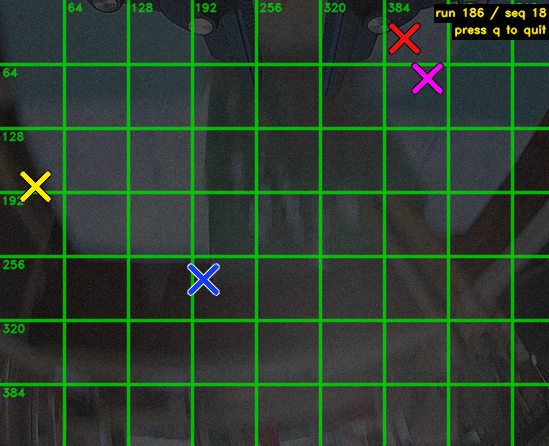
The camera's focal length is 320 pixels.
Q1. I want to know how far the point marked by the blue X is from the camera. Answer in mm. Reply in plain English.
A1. Somewhere near 752 mm.

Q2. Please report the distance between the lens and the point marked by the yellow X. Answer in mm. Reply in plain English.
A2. It's roughly 648 mm from the lens.

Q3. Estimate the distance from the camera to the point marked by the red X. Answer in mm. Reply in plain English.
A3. The point marked by the red X sits about 235 mm away.

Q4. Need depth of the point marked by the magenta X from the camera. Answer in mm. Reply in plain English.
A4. I'd estimate 273 mm.

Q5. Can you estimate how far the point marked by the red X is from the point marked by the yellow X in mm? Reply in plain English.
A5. About 849 mm.

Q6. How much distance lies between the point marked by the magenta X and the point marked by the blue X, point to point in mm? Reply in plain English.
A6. Close to 644 mm.

